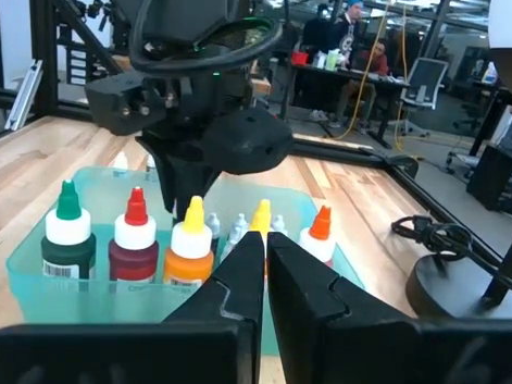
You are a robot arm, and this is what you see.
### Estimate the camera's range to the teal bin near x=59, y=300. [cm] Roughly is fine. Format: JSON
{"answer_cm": 22}

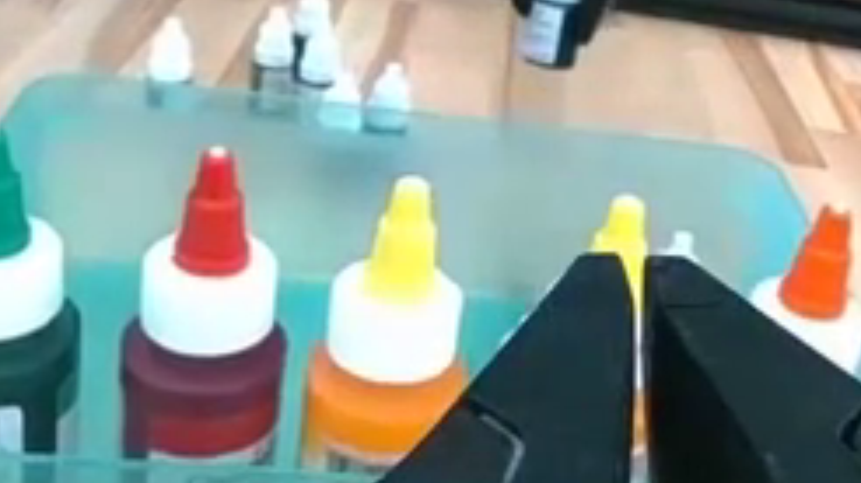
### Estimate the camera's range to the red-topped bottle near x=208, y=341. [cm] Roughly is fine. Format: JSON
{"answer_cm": 23}

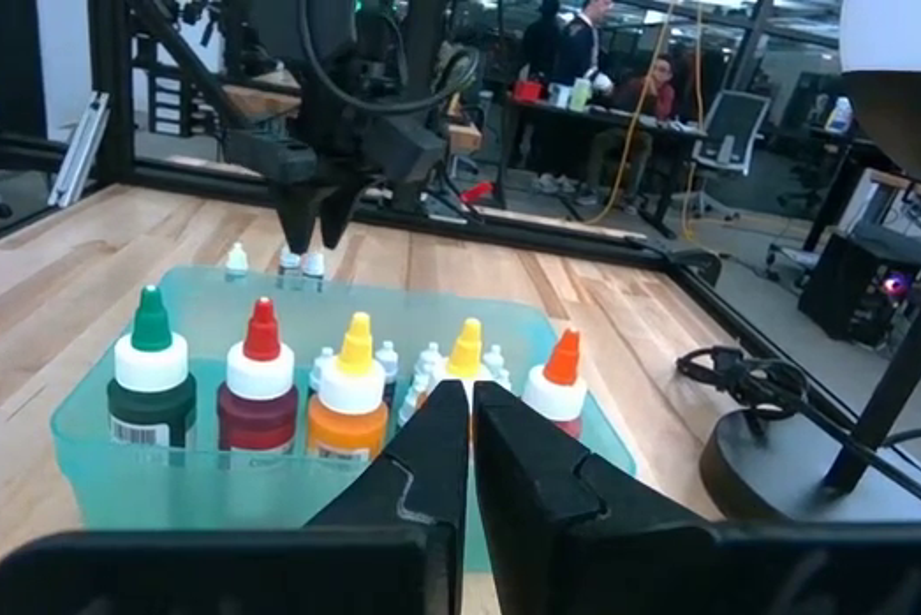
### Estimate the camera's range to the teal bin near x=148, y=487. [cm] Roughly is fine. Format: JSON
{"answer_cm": 22}

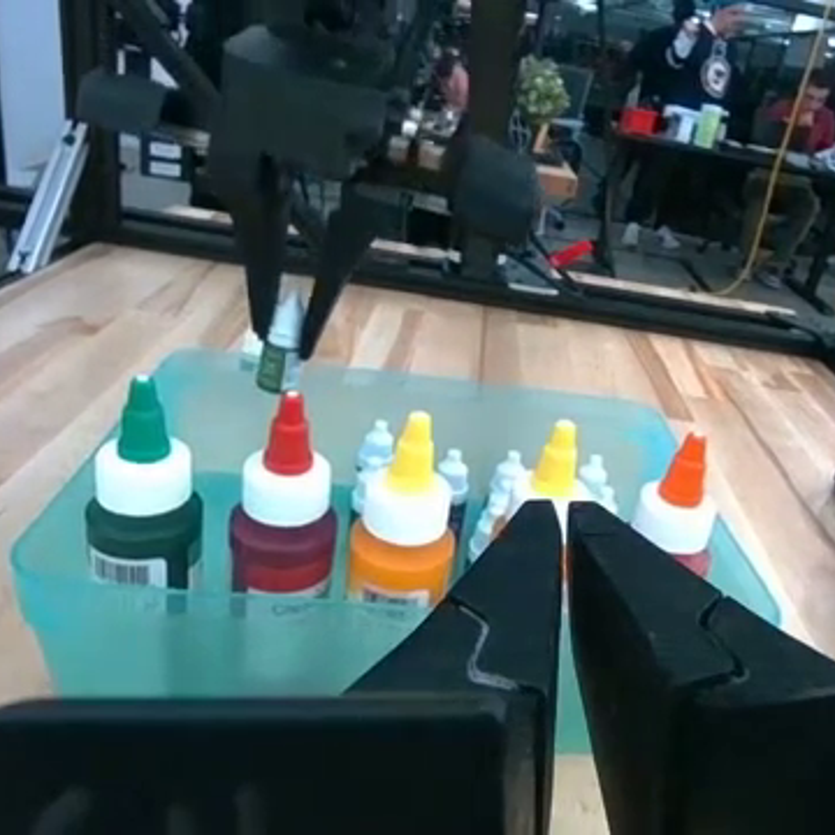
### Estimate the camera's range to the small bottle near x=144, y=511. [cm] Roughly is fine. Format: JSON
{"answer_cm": 22}

